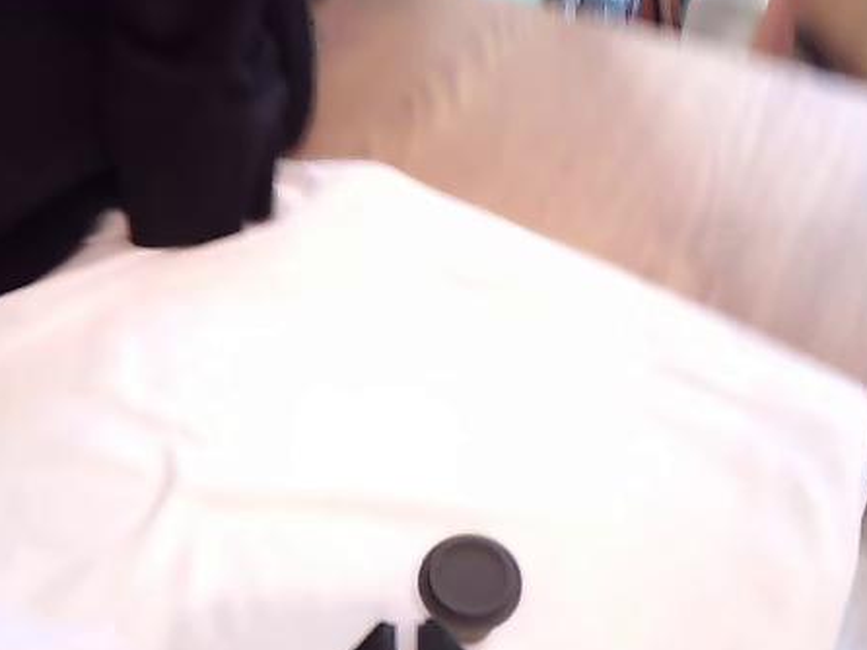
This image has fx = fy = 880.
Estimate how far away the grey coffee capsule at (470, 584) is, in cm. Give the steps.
Real span ≈ 3.6 cm
Endpoints: (433, 548), (505, 619)
Apparent span = √((505 - 433)² + (619 - 548)²) = 101 px
Depth = focal length × real span / apparent span = 880 × 3.6 / 101 = 31.4 cm
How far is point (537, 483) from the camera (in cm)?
35.4
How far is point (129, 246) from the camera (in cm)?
42.0
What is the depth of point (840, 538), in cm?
33.5
